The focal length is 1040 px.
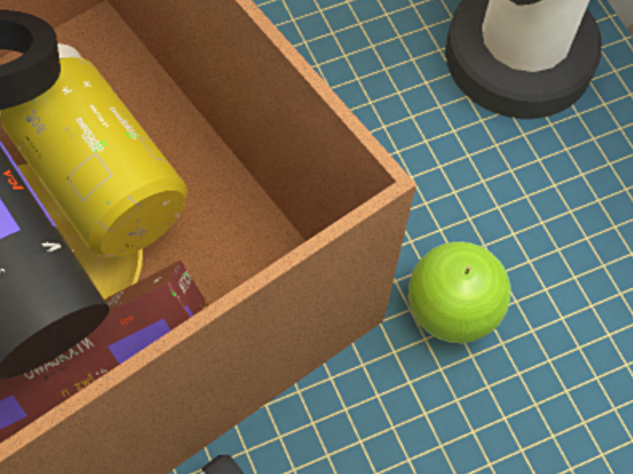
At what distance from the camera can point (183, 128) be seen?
0.886 metres

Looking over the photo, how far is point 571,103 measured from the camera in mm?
901

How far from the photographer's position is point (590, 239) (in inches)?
33.62

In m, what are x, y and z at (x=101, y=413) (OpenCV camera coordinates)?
(-0.120, 0.099, 0.579)

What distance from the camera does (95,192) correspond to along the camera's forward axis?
0.721 m

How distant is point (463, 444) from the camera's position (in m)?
0.774

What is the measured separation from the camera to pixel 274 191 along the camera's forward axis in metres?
0.837

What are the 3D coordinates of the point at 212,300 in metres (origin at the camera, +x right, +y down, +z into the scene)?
(-0.082, 0.050, 0.817)

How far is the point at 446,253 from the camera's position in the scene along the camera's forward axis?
2.530ft

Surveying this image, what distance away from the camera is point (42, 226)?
611 millimetres

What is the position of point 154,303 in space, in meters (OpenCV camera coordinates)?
(-0.106, 0.043, 0.678)

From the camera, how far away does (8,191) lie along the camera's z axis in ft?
2.000
